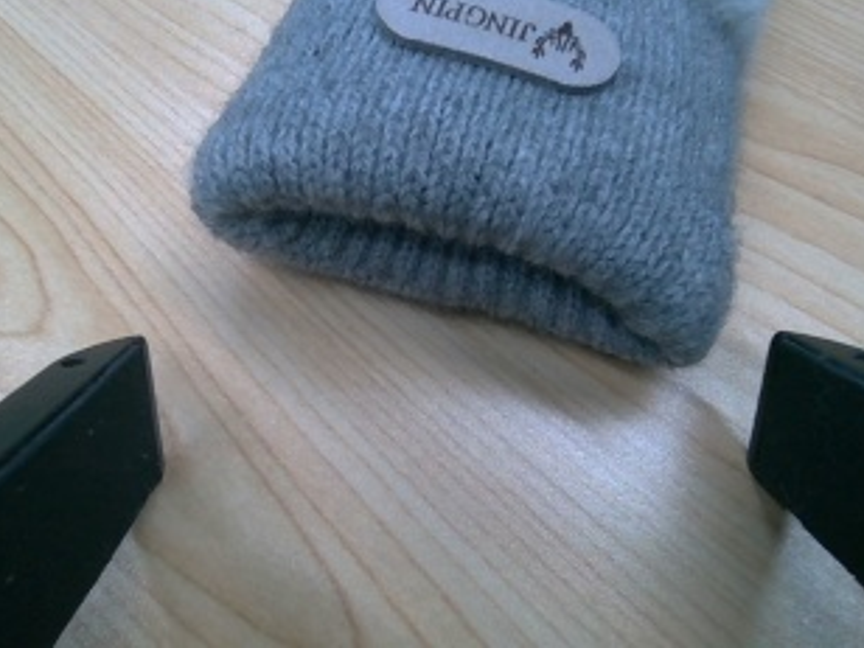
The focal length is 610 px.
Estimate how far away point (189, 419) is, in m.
0.10
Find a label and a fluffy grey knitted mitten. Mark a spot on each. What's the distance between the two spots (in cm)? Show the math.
Label: pixel (467, 15), depth ≈ 8.9 cm
Fluffy grey knitted mitten: pixel (478, 192), depth ≈ 8.1 cm
Offset across the image ≈ 2.8 cm
Depth offset = 8.9 - 8.1 = 0.8 cm
Total distance = sqrt(offset across the image^2 + depth offset^2) = sqrt(2.8^2 + 0.8^2) = 2.9 cm
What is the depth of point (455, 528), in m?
0.09
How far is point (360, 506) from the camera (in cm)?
9.4
